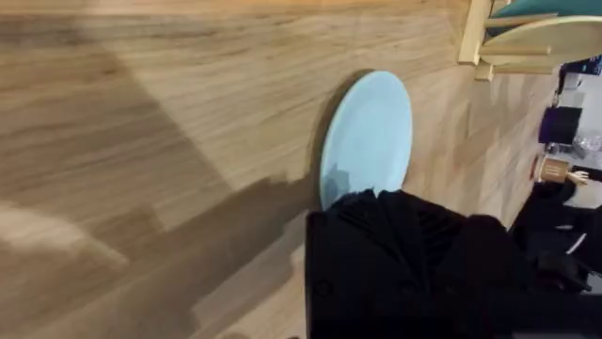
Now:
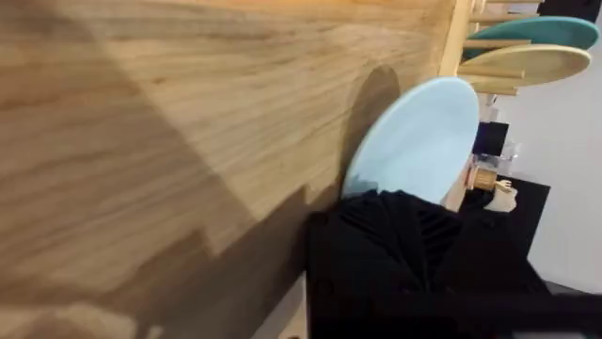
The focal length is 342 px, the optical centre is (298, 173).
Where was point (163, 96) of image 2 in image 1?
[113, 83]
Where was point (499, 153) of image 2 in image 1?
[571, 142]
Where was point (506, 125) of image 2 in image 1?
[579, 110]
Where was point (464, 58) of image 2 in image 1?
[486, 38]
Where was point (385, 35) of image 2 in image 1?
[366, 22]
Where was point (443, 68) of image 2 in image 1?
[463, 50]
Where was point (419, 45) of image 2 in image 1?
[420, 29]
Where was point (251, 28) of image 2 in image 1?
[195, 27]
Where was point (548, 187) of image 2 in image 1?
out of view
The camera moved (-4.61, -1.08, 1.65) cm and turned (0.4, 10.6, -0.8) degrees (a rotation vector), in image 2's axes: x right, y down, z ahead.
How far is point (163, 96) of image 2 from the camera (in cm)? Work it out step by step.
Same point in image 1: (113, 83)
Lens distortion: small
With the camera's turn undone = (113, 83) rotated by (-0.4, -10.6, 0.8) degrees = (23, 71)
Shift in x = 23 - 163 = -140 px
Pixels from centre = 23 - 298 = -275 px
Depth = (focal length * move right - pixels from centre * move ahead) / shift = (342 * (-4.61) - (-275) * 1.65) / (-140) = (-1576.62 - (-453.75)) / (-140) = -1122.87 / (-140) = 8.0 cm
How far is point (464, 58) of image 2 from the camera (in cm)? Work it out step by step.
Same point in image 1: (486, 38)
Lens distortion: small
With the camera's turn undone = (486, 38) rotated by (-0.4, -10.6, 0.8) degrees = (412, 53)
Shift in x = 412 - 464 = -52 px
Pixels from centre = 412 - 298 = 114 px
Depth = (focal length * move right - pixels from centre * move ahead) / shift = (342 * (-4.61) - 114 * 1.65) / (-52) = (-1576.62 - 188.1) / (-52) = -1764.72 / (-52) = 33.9 cm
